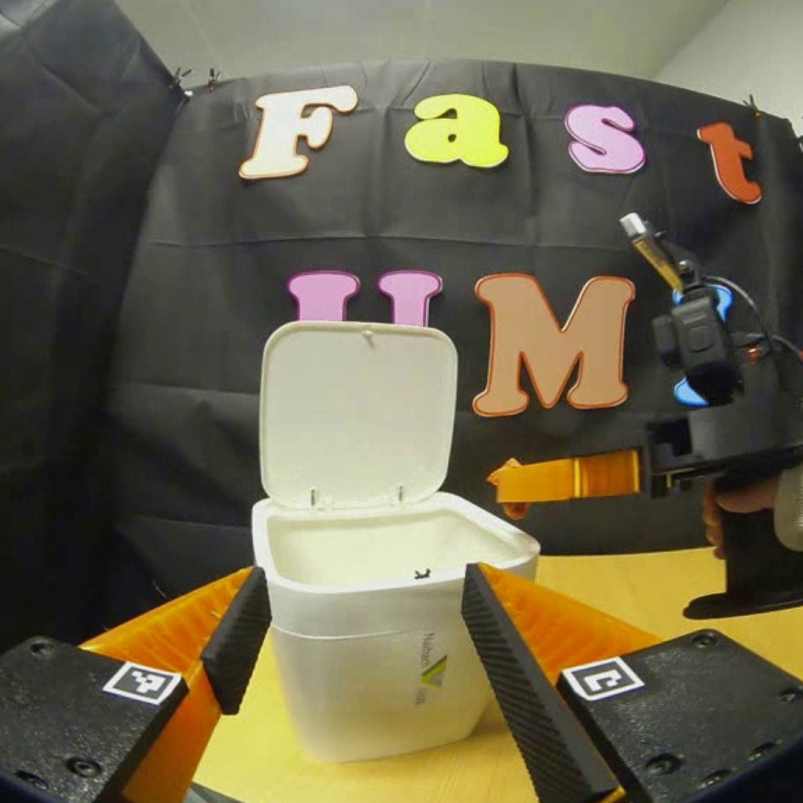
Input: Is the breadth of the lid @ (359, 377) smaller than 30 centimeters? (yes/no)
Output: Yes
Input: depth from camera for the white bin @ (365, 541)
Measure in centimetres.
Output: 39.6 centimeters
